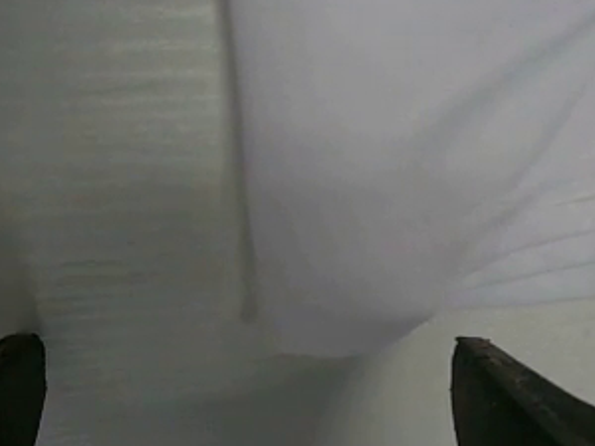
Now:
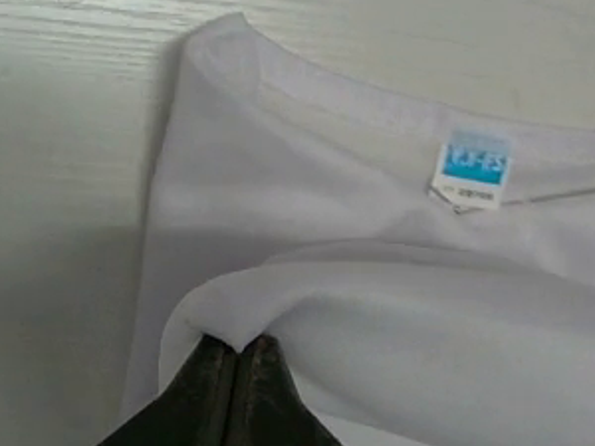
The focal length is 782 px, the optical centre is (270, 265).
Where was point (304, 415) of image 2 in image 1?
on the gripper
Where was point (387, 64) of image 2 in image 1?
out of view
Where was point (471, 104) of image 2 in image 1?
out of view
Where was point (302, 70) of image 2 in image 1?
out of view
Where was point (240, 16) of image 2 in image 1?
out of view
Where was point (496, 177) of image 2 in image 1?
out of view
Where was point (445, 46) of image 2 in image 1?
out of view
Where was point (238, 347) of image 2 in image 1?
on the gripper
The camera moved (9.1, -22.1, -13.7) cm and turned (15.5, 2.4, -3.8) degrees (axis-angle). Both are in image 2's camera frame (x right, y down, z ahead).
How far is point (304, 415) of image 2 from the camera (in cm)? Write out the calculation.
Match in image 1: it moves with the camera, so can't triangulate
Estimated depth ≈ 10.1 cm
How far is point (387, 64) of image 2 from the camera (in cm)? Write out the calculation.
Match in image 1: out of view, so can't triangulate
Estimated depth ≈ 24.1 cm
